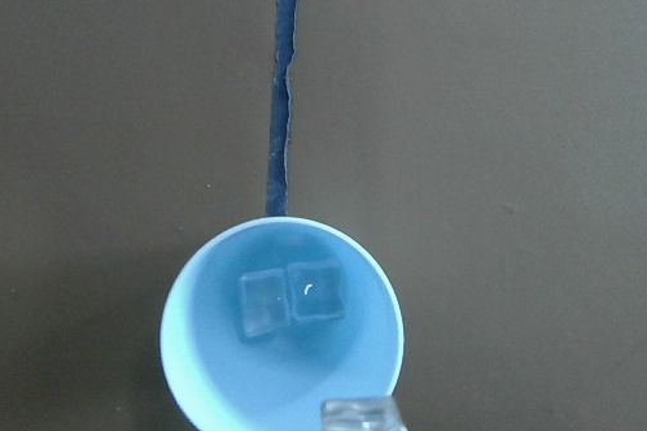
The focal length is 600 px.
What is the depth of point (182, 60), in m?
0.27
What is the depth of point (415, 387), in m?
0.27
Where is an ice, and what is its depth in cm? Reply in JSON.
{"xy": [263, 300], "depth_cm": 25.3}
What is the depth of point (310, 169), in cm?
27.0
